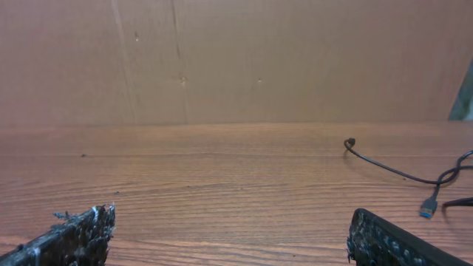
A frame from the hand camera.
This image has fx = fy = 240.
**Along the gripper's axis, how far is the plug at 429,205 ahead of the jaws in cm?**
19.0 centimeters.

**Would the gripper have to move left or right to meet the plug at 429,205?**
Right.

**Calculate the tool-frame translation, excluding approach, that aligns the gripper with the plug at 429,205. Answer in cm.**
27.3 centimeters right and 16.2 centimeters down.

